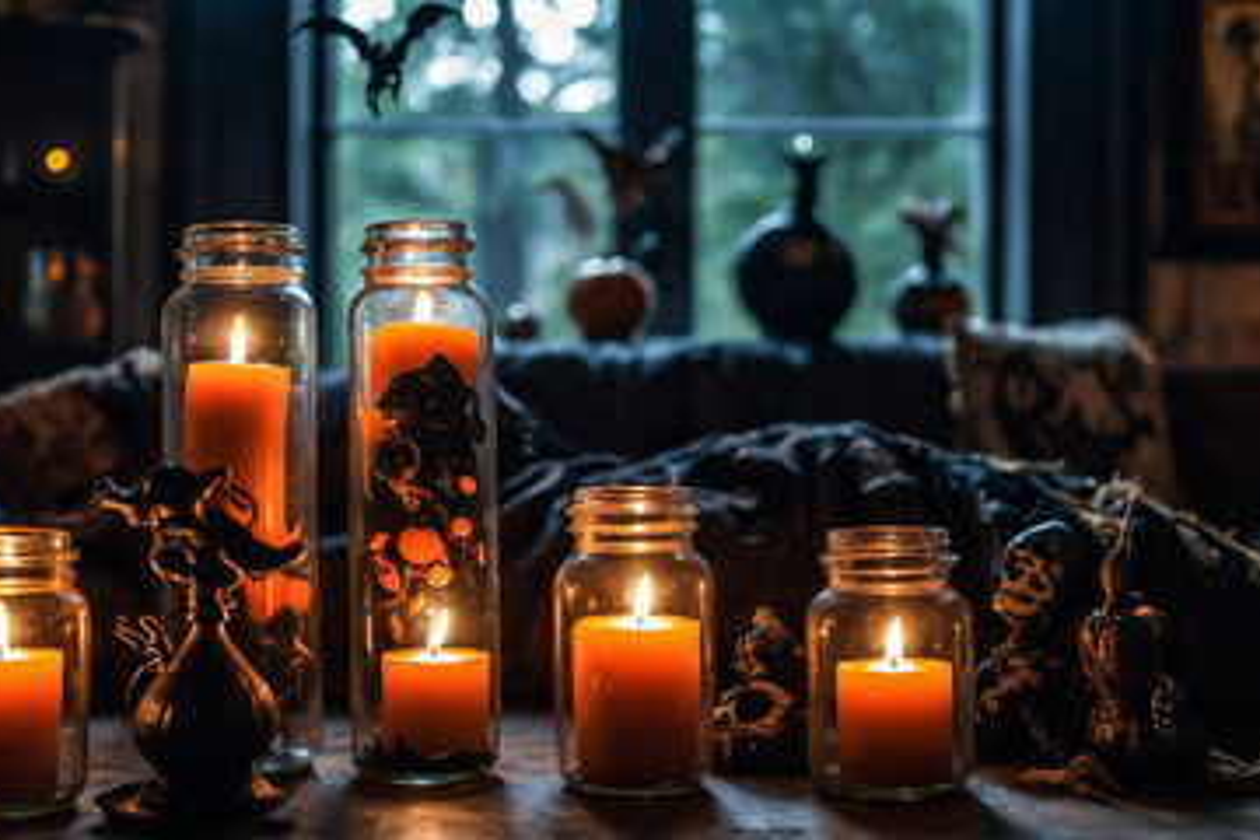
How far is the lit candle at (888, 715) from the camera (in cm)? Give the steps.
Opposite edges: (896, 620), (896, 789)
Real size ≈ 11.8 cm
Size in the image = 789 - 620 = 169 px
Focal length ≈ 1530 px
Depth = focal length · real size / size in the image = 1530 · 11.8 / 169 = 106.8 cm
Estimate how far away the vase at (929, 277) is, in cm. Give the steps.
Opposite edges: (937, 200), (932, 335)
Real size ≈ 28.8 cm
Size in the image = √((937 - 932)² + (335 - 200)²) = 135 px
Depth = focal length · real size / size in the image = 1530 · 28.8 / 135 = 326.4 cm
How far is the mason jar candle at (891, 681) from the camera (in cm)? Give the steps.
Opposite edges: (890, 526), (890, 801)
Real size ≈ 19.8 cm
Size in the image = 801 - 526 = 275 px
Depth = focal length · real size / size in the image = 1530 · 19.8 / 275 = 110.2 cm
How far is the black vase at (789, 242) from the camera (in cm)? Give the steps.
Opposite edges: (783, 155), (834, 335)
Real size ≈ 37.1 cm
Size in the image = √((834 - 783)² + (335 - 155)²) = 187 px
Depth = focal length · real size / size in the image = 1530 · 37.1 / 187 = 303.5 cm
